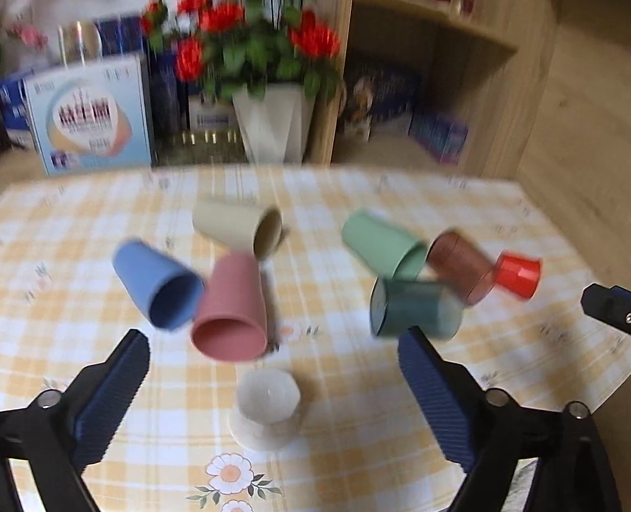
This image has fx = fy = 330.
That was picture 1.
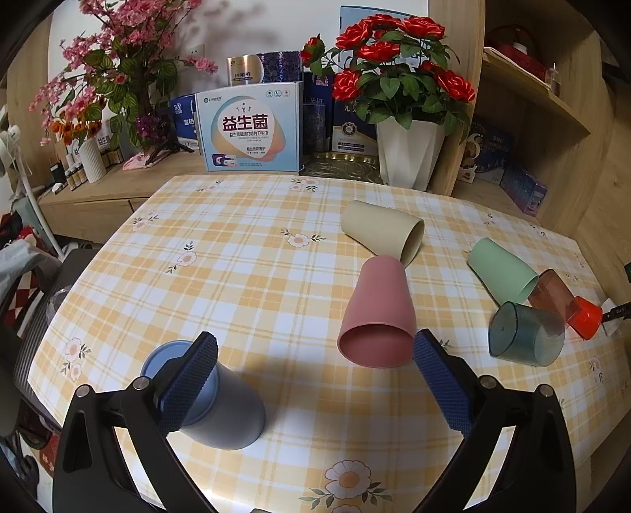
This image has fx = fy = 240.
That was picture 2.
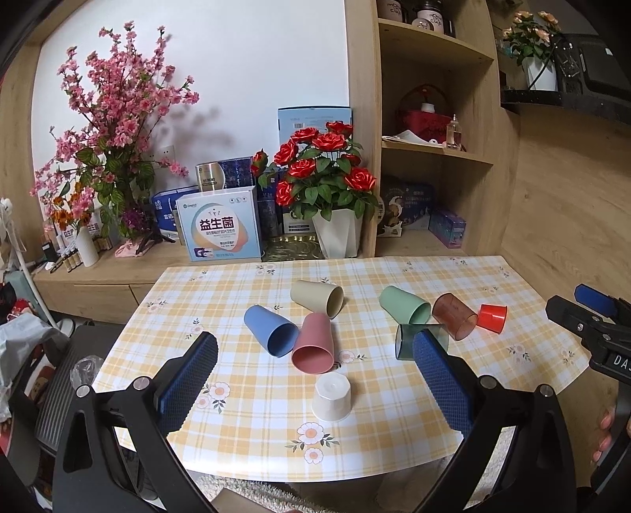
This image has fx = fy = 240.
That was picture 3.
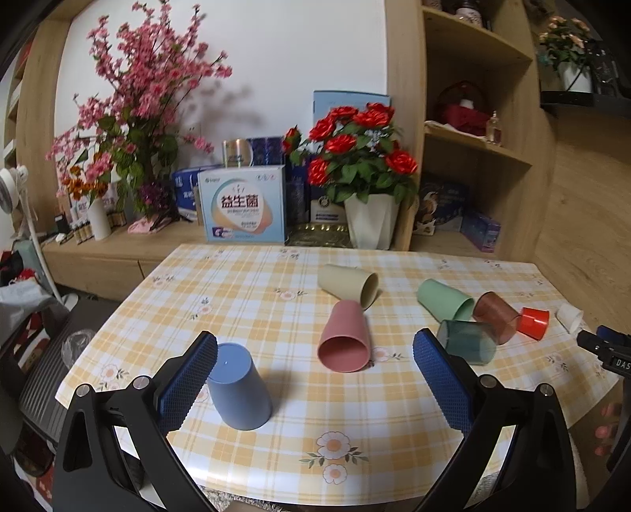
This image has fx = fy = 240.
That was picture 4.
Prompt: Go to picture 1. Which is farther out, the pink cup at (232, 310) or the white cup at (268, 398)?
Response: pink cup

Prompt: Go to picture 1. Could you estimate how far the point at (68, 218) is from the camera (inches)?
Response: 16.5

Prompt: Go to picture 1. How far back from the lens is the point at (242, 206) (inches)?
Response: 15.4

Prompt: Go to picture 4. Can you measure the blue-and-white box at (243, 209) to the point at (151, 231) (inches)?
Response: 19.4

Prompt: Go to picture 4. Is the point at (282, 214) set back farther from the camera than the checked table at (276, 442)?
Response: Yes

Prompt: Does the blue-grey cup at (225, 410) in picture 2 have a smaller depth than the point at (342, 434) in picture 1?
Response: Yes

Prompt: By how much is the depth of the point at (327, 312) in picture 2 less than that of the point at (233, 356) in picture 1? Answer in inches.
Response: 1.7

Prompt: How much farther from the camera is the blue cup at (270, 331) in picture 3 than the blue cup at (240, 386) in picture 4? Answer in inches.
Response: 7.8

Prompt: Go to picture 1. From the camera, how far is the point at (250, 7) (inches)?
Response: 14.1

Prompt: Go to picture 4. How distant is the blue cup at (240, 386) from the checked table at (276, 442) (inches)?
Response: 3.9

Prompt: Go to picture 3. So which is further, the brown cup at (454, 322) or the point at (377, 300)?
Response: point at (377, 300)

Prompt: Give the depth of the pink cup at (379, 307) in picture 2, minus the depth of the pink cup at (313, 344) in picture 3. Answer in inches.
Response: -7.1

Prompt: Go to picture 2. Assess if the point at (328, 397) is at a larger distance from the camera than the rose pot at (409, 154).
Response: No

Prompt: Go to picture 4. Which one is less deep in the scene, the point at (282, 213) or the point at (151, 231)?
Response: point at (282, 213)

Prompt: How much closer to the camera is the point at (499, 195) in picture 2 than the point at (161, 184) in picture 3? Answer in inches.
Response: 13.1

